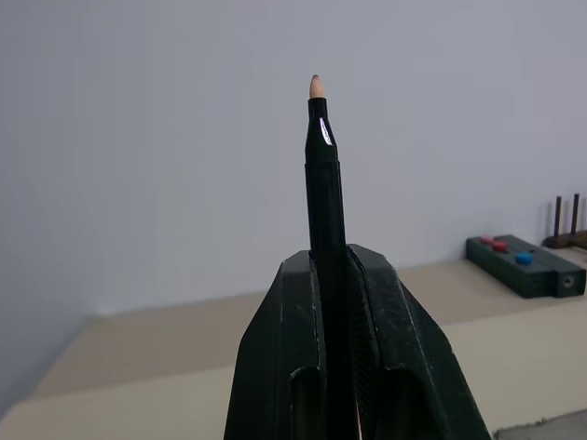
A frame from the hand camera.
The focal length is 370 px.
Along the viewing direction, how far away is point [296, 326]?
about 6.5 centimetres

Along the viewing direction, how far away is point [551, 257]?
about 54.2 centimetres

Along the viewing direction, how far away is point [574, 300]?
about 49.5 centimetres

Along the viewing direction, how far away is point [310, 164]?
about 9.8 centimetres

Along the viewing direction, how far away is point [524, 251]?
about 58.0 centimetres

Along the viewing direction, how far away is point [474, 239]?
about 65.3 centimetres

